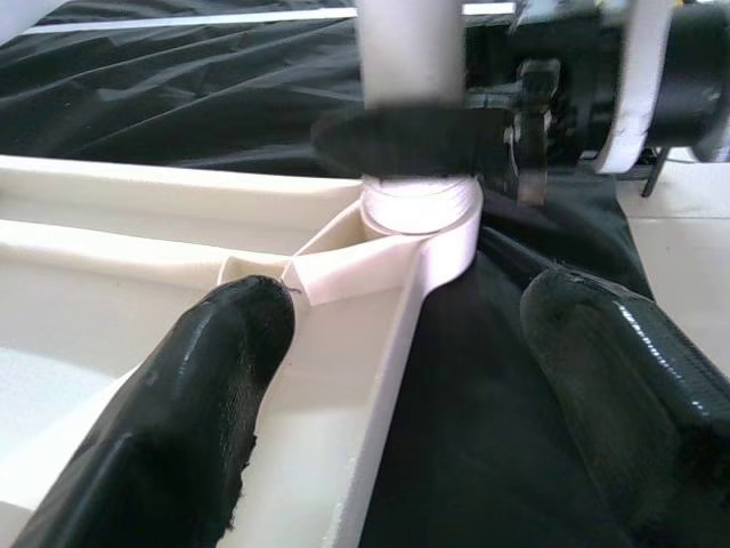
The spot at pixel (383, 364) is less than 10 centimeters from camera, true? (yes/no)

No.

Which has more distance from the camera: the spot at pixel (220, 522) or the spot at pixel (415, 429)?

It's the spot at pixel (415, 429).

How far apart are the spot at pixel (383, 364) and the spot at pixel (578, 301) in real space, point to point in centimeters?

Around 12.8 centimeters, point to point.

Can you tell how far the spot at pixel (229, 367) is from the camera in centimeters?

Close to 6.9 centimeters.

